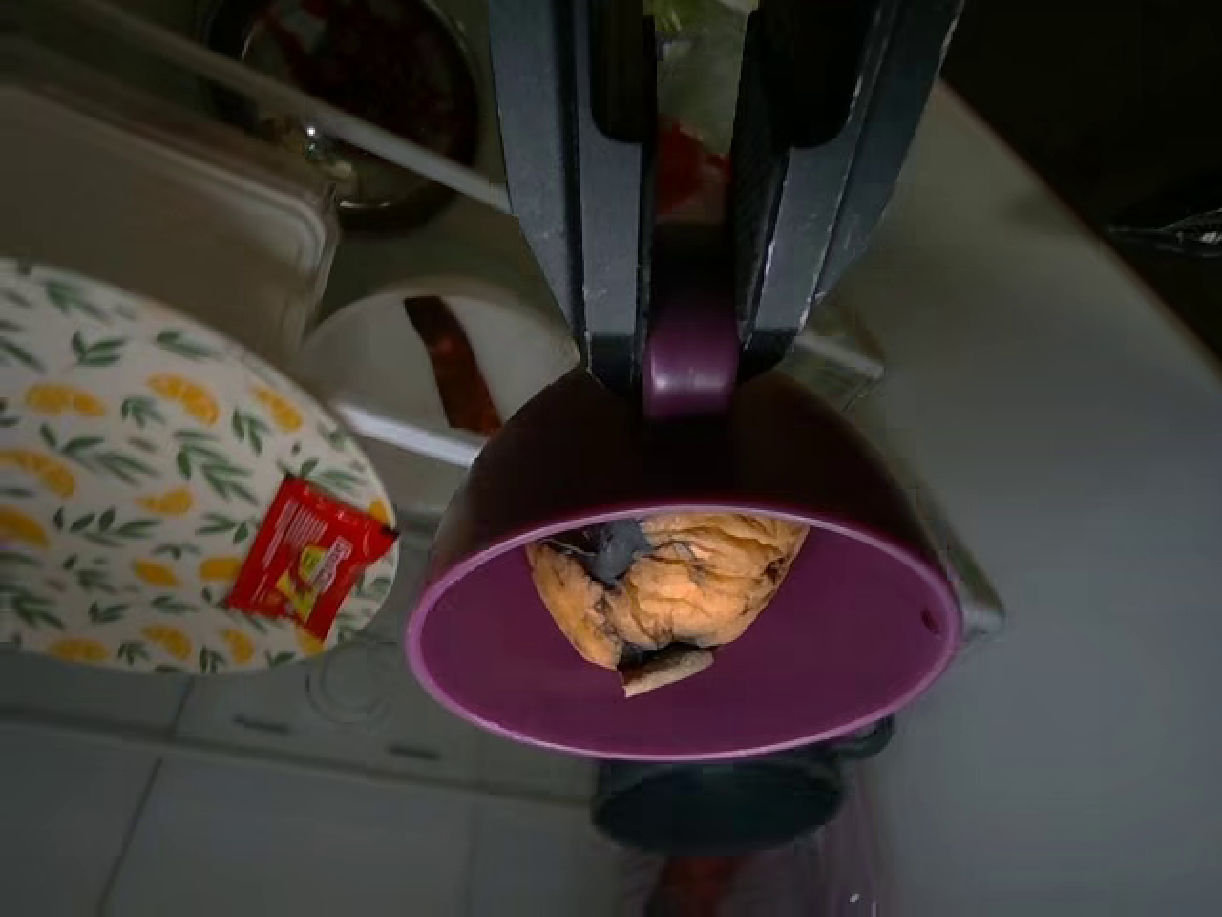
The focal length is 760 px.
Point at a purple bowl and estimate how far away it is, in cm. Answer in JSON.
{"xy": [860, 629], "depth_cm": 14.6}
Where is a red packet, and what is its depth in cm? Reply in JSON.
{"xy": [319, 558], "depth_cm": 24.2}
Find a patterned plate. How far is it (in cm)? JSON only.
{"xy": [149, 438], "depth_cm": 20.6}
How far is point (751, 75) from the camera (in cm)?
7.5
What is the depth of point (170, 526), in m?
0.228
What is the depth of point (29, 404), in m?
0.197
